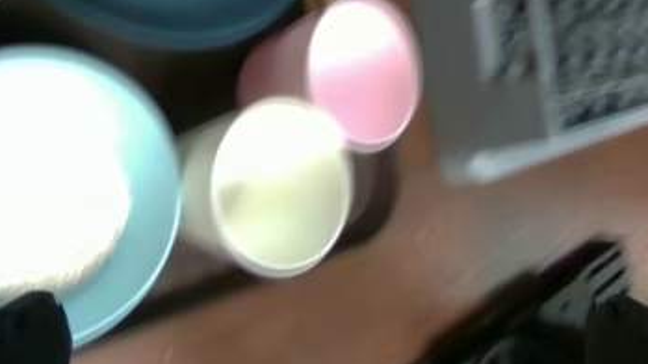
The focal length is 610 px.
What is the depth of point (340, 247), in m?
0.391
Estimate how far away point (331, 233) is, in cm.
28.1
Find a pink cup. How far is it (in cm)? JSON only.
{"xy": [340, 60], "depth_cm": 31.0}
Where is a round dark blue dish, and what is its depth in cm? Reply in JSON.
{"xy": [182, 10], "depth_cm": 32.3}
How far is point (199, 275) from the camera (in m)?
0.330
